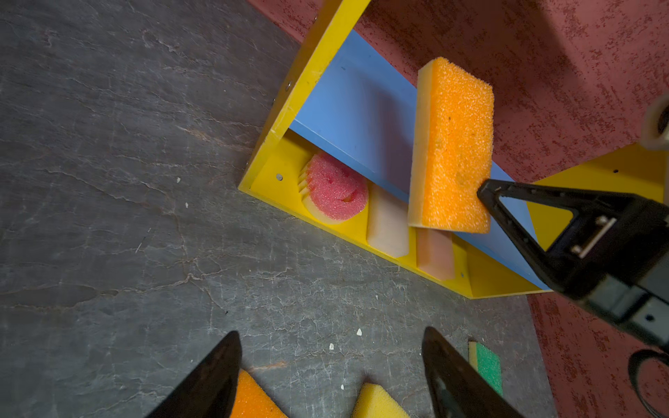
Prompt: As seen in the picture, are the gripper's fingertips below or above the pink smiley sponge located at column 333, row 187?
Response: below

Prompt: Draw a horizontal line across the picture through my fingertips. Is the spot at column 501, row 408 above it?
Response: no

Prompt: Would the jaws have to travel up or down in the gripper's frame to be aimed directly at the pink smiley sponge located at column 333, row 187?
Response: down

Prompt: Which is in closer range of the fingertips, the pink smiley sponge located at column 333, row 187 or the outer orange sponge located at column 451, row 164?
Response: outer orange sponge

